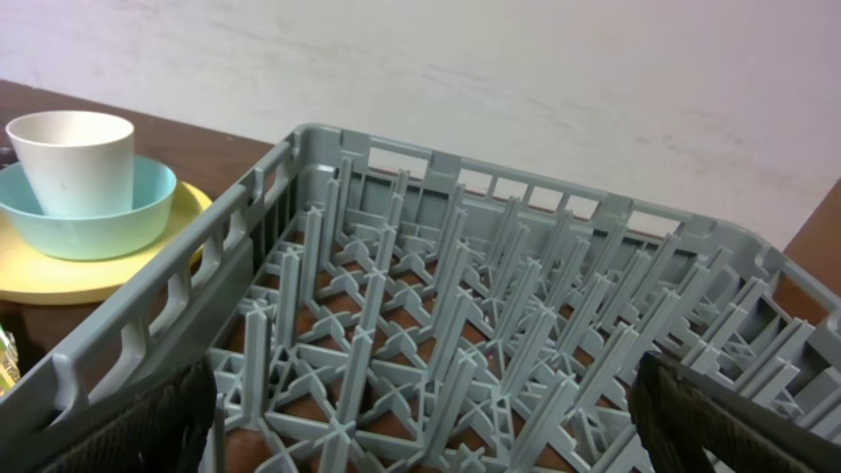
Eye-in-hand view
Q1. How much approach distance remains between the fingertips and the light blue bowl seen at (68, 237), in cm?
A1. The light blue bowl seen at (68, 237) is 19.8cm ahead.

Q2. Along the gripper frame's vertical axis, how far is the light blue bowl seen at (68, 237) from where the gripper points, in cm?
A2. In the gripper's frame, the vertical correction needed to align with the light blue bowl seen at (68, 237) is 5.5cm down.

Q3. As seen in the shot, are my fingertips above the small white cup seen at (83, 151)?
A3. No.

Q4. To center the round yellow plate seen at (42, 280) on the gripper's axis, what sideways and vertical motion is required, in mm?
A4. Aligning the claw with the round yellow plate seen at (42, 280) in the tool frame takes 265mm left and 82mm down.

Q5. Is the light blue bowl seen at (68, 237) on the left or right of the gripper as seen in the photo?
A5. My answer: left.

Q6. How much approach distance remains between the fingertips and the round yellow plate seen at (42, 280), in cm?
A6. About 18.4cm along the axis.

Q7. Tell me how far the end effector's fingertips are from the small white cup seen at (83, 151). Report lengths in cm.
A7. 32.6cm in a straight line.

